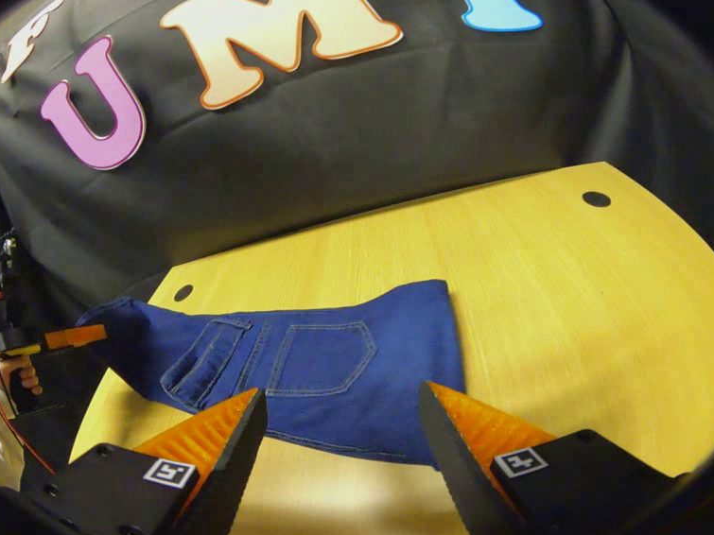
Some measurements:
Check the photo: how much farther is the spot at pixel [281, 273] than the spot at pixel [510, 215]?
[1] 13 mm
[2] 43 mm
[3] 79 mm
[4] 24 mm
[3] 79 mm
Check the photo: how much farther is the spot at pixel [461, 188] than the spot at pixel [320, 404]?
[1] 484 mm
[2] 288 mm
[2] 288 mm
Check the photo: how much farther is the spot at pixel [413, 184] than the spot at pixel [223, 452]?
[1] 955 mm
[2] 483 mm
[2] 483 mm
